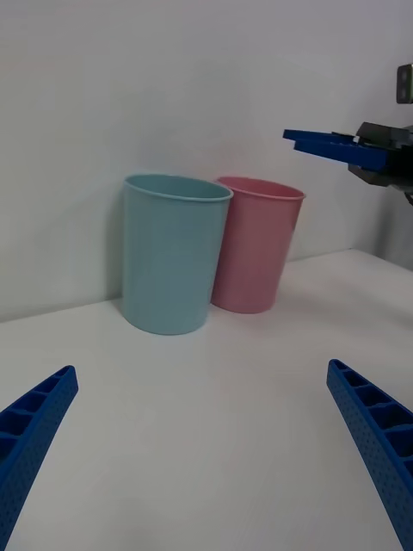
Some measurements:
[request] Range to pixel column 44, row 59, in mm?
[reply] 423 mm
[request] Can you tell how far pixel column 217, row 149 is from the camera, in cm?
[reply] 61.4 cm
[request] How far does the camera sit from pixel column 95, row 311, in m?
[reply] 0.551 m
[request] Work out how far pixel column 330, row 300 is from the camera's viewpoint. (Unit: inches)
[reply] 27.0 in
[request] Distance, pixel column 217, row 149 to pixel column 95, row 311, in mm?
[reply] 356 mm
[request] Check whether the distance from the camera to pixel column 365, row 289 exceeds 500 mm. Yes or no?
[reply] yes
